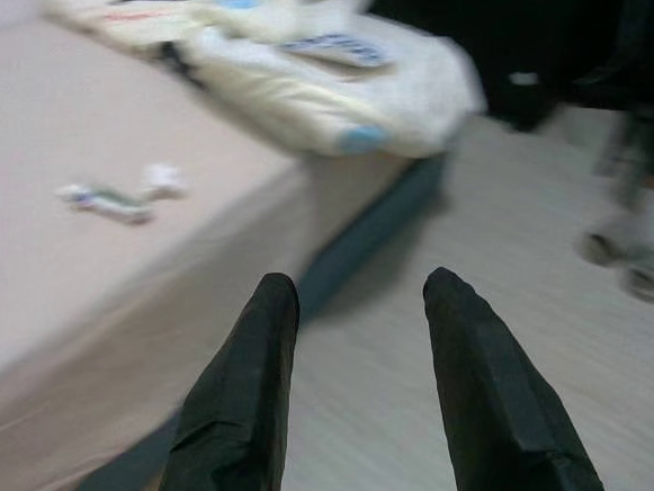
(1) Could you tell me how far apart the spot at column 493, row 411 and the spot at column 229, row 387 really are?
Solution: about 38 millimetres
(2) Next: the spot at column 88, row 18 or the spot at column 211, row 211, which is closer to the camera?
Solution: the spot at column 211, row 211
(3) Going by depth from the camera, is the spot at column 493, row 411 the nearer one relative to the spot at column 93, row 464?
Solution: yes
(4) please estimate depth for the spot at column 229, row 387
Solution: about 66 millimetres
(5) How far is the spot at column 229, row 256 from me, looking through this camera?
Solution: about 680 millimetres
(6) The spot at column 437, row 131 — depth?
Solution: about 834 millimetres
